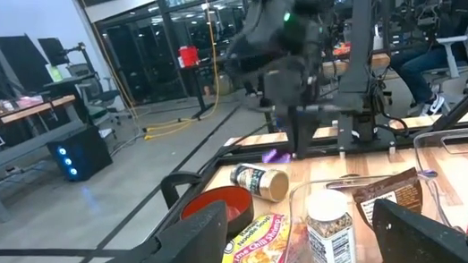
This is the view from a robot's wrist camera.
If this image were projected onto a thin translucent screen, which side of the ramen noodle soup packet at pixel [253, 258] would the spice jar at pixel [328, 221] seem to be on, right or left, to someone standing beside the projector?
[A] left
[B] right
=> [B]
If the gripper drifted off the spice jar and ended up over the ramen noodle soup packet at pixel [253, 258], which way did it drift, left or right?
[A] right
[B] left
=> [B]
